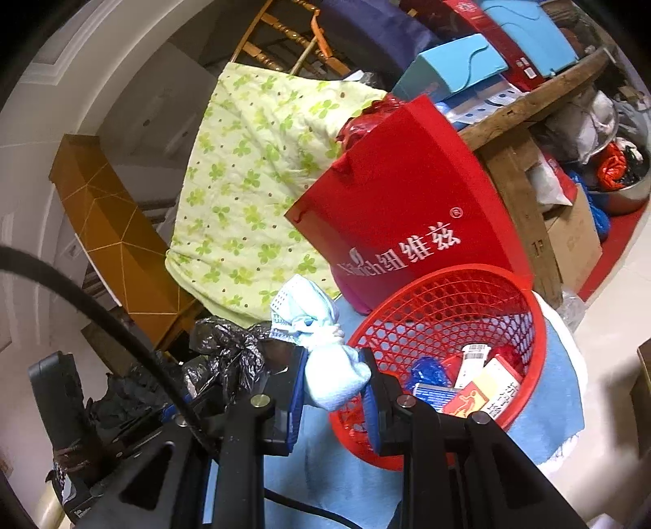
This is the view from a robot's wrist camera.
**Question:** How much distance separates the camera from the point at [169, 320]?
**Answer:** 1.22 m

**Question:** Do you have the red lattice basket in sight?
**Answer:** yes

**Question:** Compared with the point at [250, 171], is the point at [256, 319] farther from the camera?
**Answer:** yes

